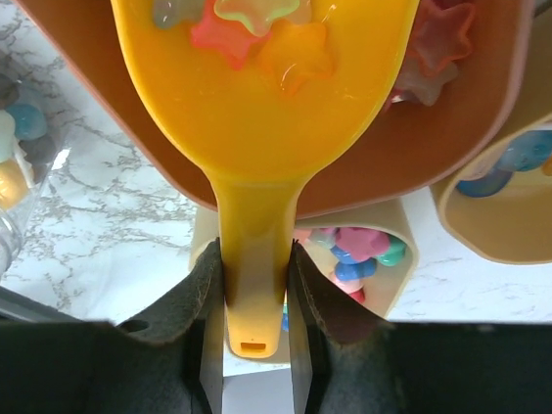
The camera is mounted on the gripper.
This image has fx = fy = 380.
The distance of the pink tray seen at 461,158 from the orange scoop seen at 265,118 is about 6.3 centimetres.
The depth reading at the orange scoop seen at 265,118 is 9.4 centimetres.
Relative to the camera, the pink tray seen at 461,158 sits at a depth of 11.7 centimetres.
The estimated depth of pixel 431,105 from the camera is 12.7 centimetres.
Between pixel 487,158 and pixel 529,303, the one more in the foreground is pixel 487,158.
